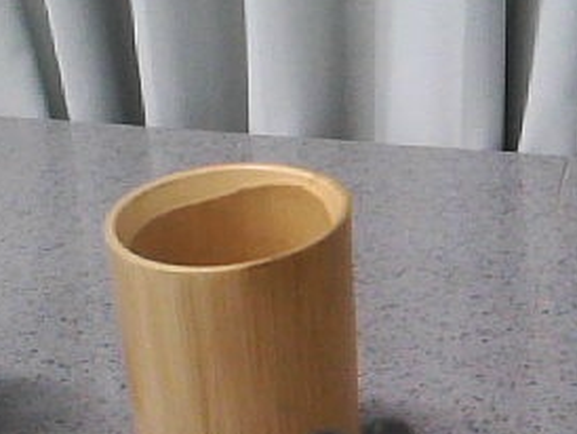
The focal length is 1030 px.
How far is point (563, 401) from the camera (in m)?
0.455
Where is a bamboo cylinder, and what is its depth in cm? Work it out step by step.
Location: (243, 420)
Edge pixels: (130, 389), (355, 355)
Size in pixels = √((355 − 130)² + (389 − 355)²) = 228 px
Real size ≈ 7.4 cm
Distance from the camera = focal length × real size ÷ size in pixels = 1030 × 7.4 ÷ 228 = 33.4 cm
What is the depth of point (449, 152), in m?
0.715
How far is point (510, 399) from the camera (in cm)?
45.8
